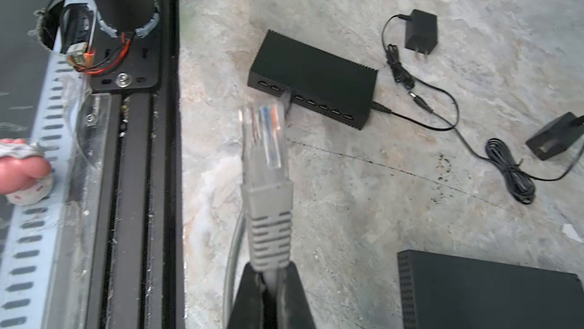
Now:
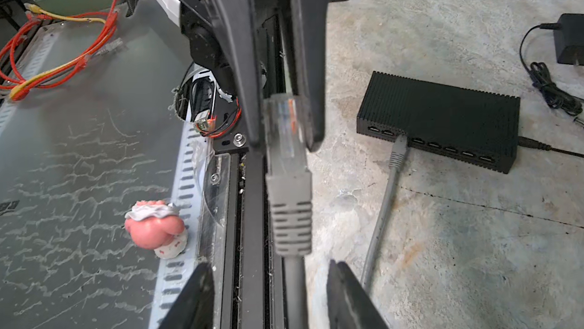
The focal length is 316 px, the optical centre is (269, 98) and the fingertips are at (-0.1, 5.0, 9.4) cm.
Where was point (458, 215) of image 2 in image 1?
[322, 161]
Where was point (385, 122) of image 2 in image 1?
[274, 78]
